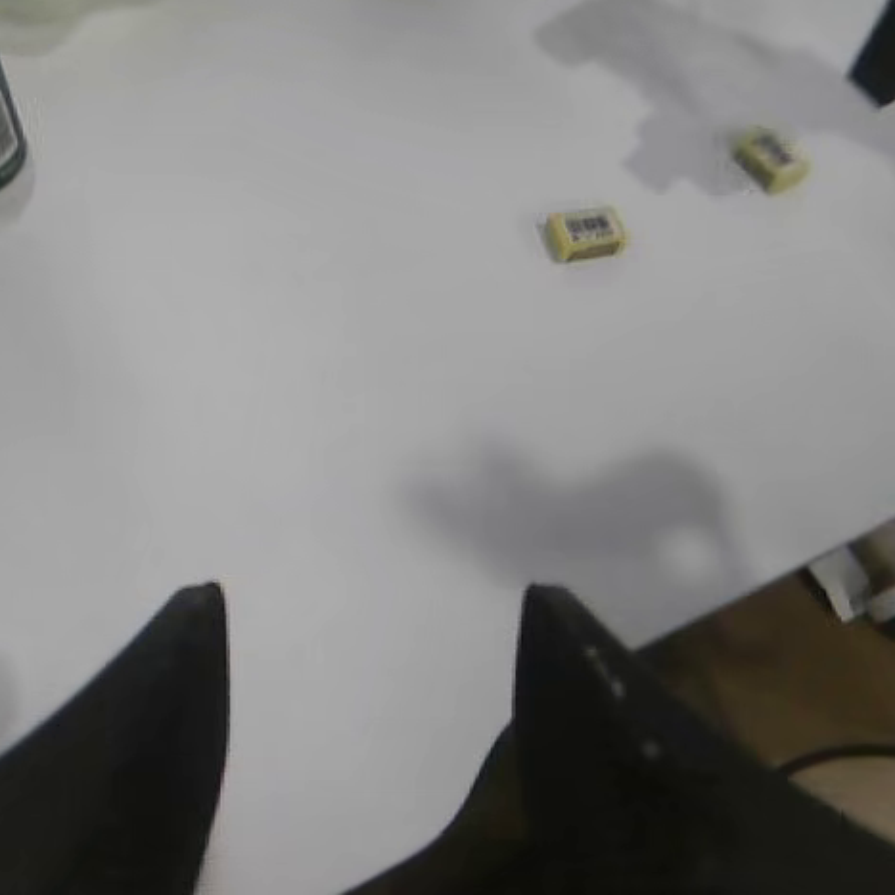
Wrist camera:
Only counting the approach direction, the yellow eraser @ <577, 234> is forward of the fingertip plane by 32.6 centimetres.
